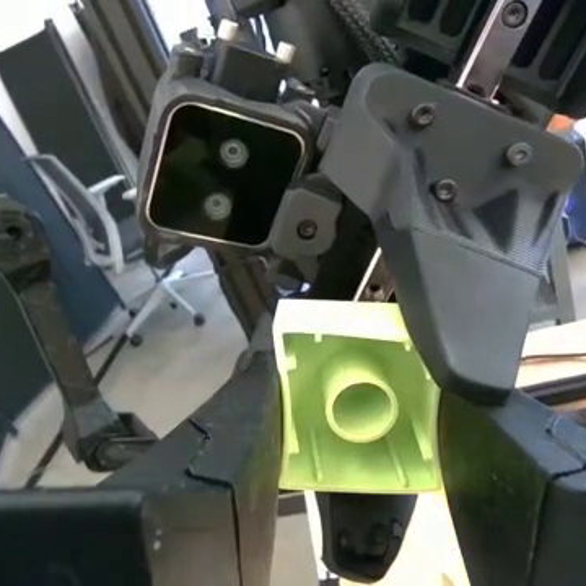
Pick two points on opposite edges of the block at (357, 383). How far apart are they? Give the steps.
Real size ≈ 3.6 cm
Opposite edges: (356, 304), (360, 492)
Size in the image = √((360 − 356)² + (492 − 304)²) = 188 px
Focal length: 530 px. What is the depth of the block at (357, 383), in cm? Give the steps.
Distance = focal length × real size ÷ size in the image = 530 × 3.6 ÷ 188 = 10.1 cm
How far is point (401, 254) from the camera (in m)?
0.099
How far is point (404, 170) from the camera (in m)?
0.112
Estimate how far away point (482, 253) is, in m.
0.097
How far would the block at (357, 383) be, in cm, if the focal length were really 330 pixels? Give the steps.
Distance = focal length × real size ÷ size in the image = 330 × 3.6 ÷ 188 = 6.3 cm
